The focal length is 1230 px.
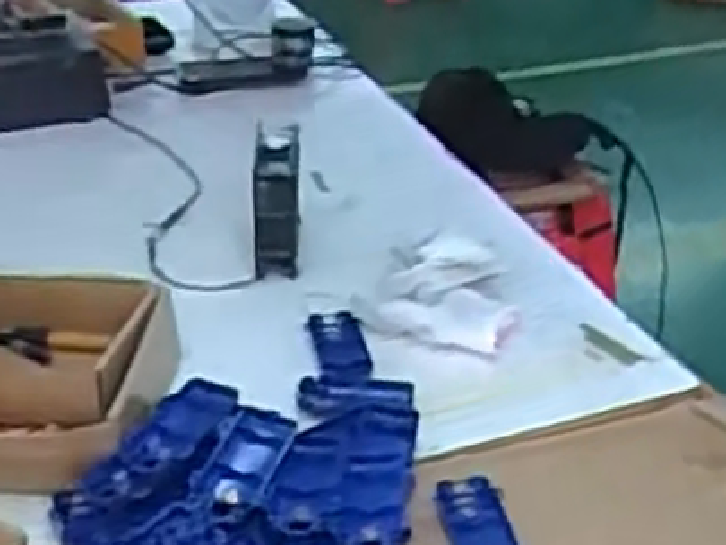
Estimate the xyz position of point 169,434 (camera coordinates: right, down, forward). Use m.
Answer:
(-0.136, 0.115, 0.903)

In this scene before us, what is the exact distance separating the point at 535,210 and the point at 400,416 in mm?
890

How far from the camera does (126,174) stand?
1.329 metres

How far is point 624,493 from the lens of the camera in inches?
36.19

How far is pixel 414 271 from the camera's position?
44.95 inches

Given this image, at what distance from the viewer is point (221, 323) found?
110.6cm

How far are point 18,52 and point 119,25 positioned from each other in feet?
0.605

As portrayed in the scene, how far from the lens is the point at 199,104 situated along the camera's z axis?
5.049 ft

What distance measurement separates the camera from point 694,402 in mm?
1024

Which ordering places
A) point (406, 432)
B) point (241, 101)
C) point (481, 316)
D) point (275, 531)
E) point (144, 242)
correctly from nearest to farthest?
point (275, 531) < point (406, 432) < point (481, 316) < point (144, 242) < point (241, 101)

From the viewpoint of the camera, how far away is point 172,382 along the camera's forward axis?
39.99 inches

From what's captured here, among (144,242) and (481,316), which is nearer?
(481,316)

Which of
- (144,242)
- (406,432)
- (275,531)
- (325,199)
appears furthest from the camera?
(325,199)

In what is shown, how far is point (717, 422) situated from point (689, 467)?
2.81 inches

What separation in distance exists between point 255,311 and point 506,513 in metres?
0.336

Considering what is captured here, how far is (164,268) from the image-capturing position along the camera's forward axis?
120.1 centimetres

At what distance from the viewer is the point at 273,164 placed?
1156 mm

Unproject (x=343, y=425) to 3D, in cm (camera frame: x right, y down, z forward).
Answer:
(-1.4, 11.8, 96.5)

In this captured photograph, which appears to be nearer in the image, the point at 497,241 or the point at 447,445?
the point at 447,445

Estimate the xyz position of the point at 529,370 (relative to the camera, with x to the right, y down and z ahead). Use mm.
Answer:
(153, 90, 1123)

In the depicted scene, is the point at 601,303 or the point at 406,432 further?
the point at 601,303

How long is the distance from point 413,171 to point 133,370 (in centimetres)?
53.9

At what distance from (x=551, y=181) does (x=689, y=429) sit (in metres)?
0.856
